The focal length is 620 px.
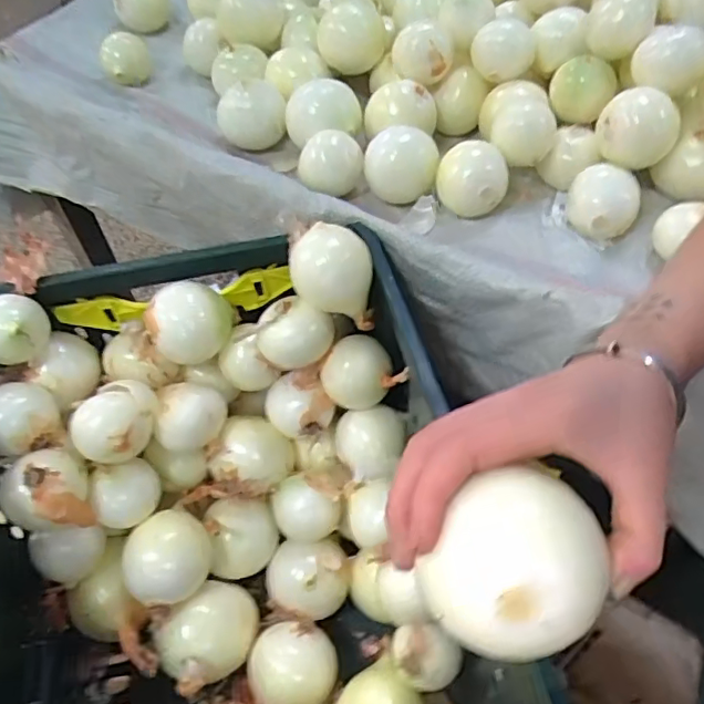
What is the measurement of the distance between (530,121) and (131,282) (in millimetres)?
428

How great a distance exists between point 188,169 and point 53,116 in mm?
211

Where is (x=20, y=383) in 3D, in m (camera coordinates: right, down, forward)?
(-0.299, 0.028, 0.562)

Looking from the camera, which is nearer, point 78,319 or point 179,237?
point 78,319

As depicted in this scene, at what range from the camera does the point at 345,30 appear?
0.732m

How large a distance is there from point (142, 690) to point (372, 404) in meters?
0.379

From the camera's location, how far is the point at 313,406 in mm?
607

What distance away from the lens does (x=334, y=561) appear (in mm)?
633

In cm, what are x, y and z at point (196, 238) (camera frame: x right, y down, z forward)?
(-19.9, -14.5, 79.1)

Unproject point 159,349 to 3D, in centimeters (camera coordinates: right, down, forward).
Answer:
(-18.1, -0.3, 58.5)

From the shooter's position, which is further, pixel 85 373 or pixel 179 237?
pixel 179 237

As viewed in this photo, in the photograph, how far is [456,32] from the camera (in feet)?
2.250

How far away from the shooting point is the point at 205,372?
645 millimetres

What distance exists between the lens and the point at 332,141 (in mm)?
648

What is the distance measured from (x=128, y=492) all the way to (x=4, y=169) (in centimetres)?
55.1

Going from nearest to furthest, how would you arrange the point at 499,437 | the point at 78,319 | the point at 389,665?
1. the point at 499,437
2. the point at 389,665
3. the point at 78,319

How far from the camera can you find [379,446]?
2.027ft

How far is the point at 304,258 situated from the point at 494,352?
8.12 inches

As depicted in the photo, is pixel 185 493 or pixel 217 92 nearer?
pixel 185 493

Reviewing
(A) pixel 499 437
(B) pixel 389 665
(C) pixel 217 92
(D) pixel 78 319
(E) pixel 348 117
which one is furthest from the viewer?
(C) pixel 217 92

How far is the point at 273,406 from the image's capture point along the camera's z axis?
0.629m

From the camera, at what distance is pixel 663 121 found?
0.584 metres

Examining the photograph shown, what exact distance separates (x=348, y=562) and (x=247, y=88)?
52.1 cm
